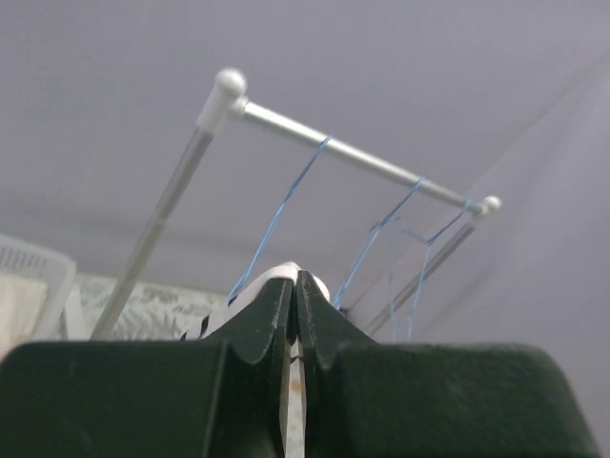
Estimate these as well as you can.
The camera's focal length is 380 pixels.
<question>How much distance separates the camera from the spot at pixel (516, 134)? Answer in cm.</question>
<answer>Roughly 88.6 cm.</answer>
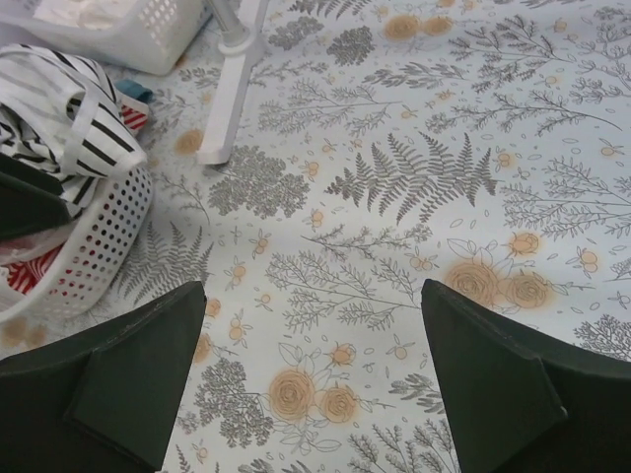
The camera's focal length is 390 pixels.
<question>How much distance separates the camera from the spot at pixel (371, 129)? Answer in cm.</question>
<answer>Roughly 40.2 cm.</answer>
